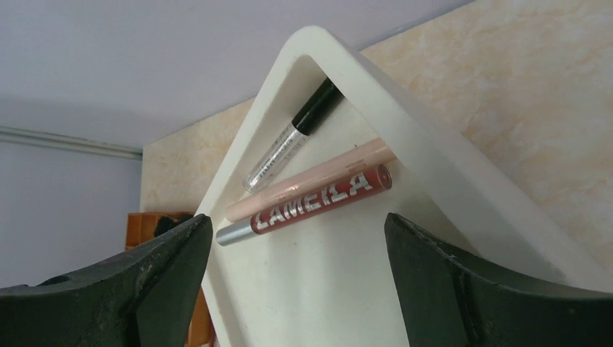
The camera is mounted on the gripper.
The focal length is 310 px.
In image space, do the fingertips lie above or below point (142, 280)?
In the photo, the fingertips are above point (142, 280).
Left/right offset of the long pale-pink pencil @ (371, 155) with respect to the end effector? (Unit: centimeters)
3.6 centimeters to the right, more or less.
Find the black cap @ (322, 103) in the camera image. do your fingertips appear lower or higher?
The fingertips are lower in the camera image.
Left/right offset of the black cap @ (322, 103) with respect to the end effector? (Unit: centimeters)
1.3 centimeters to the right, more or less.
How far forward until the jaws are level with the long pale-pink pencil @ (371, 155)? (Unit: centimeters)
Close to 2.7 centimeters.
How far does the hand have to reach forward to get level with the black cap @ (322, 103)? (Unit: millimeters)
Around 65 millimeters forward.
